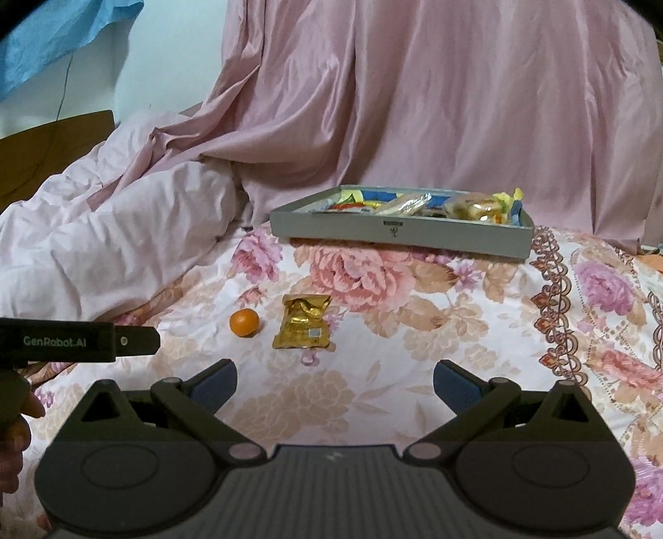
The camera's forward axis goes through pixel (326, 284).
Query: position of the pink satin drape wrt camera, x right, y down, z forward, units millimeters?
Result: (214, -408, 538)
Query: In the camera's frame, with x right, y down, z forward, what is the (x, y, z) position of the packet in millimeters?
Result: (-36, 40, 349)
